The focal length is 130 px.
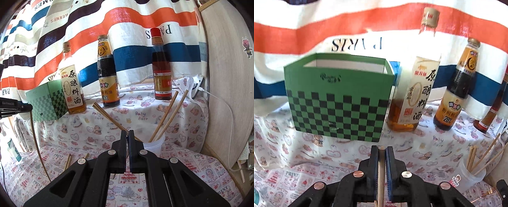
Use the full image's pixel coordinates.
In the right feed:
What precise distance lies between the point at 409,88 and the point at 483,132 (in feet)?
1.13

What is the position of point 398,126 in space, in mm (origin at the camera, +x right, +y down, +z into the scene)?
(38, 49, 264)

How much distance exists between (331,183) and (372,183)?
28.0 centimetres

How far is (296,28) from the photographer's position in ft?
0.66

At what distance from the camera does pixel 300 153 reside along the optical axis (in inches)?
10.42

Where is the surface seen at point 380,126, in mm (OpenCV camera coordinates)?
(0, 39, 214)

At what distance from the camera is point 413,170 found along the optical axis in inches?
12.59

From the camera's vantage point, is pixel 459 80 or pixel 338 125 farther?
pixel 459 80

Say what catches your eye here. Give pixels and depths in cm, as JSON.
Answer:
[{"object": "bottles", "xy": [413, 94], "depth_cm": 22.7}, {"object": "chopstick", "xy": [381, 185], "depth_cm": 11.0}, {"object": "green box", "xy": [340, 96], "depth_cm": 18.2}]

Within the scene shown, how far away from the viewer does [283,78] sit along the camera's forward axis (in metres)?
0.23

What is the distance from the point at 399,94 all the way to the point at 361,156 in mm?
160

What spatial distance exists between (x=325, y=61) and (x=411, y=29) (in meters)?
0.21

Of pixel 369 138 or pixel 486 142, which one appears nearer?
pixel 369 138

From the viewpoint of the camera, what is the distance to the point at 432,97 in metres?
0.32

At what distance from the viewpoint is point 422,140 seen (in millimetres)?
267

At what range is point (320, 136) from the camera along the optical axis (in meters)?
0.24

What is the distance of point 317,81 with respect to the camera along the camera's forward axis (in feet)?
0.55

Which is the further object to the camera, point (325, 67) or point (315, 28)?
point (315, 28)
